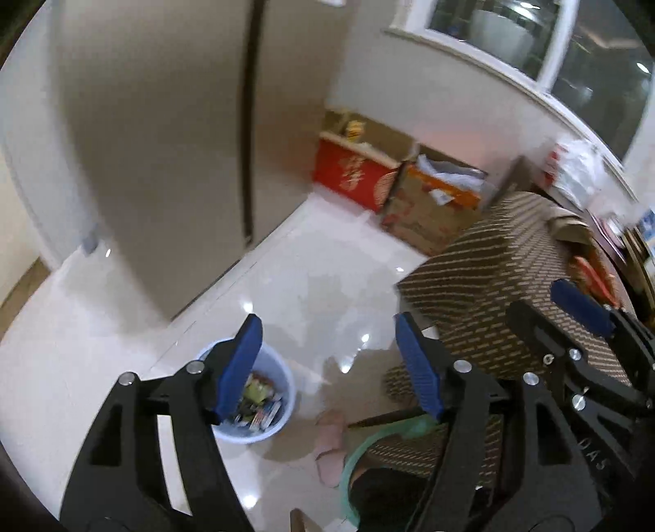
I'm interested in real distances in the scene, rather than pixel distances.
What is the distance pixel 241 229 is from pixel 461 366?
882 millimetres

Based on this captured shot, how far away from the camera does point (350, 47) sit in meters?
0.995

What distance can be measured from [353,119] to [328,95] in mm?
378

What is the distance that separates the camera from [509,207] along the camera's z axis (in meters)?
0.279

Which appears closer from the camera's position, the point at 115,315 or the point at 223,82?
the point at 223,82

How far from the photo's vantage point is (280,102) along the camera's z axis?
663mm

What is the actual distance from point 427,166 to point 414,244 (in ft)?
1.281

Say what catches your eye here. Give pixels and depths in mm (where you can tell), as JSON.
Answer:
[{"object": "desk", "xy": [503, 262], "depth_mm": 212}, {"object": "pale blue bin", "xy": [282, 393]}, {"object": "pink slipper", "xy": [328, 442], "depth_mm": 578}, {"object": "glossy white floor", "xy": [311, 265], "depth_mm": 1033}, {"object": "tall beige fridge", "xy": [163, 142], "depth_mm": 409}, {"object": "green basin", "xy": [347, 463], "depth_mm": 482}]

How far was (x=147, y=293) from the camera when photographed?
0.575m

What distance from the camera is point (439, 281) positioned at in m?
0.334

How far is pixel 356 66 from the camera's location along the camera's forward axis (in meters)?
1.059

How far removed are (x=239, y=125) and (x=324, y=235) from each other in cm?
66.2

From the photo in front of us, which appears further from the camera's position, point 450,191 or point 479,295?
point 450,191

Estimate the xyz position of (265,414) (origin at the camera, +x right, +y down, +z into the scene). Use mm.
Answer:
(-181, 454, 592)

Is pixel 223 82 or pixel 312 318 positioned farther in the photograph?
pixel 312 318

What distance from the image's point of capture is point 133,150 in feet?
1.150

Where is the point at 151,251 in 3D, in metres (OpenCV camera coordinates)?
(-0.451, -0.006, 0.529)

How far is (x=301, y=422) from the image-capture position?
2.088ft
